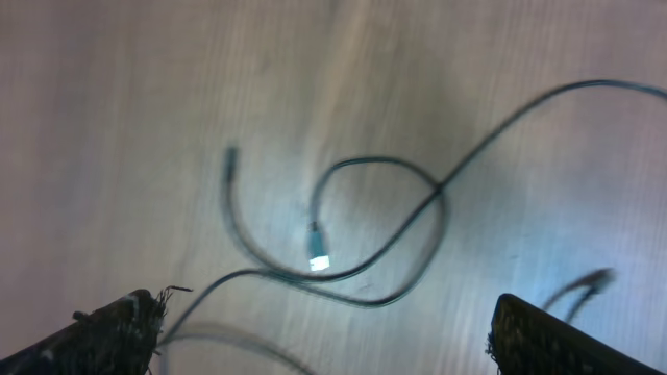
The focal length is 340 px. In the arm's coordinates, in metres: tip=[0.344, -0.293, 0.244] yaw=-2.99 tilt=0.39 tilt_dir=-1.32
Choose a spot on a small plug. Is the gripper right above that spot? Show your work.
Small plug: pixel (318, 255)
Where the gripper would land: (342, 210)
Error right in the image ≈ -0.025 m
Error up in the image ≈ -0.047 m
Image right, in the arm's axes = (cos(yaw), sin(yaw)) = (cos(-2.99), sin(-2.99)) = (-0.989, -0.151)
Image up, in the arm's axes = (-sin(yaw), cos(yaw)) = (0.151, -0.989)
Move = error right × image right + error up × image up = -0.025 × (-0.989, -0.151) + (-0.047) × (0.151, -0.989) = (0.018, 0.050) m
Target = tip + move = (0.344, -0.293) + (0.018, 0.050) = (0.362, -0.243) m
Length of the move = √(0.018² + 0.050²) = 0.053 m
Lined up (within 0.02 m)? 0.053 ≥ 0.02, so no
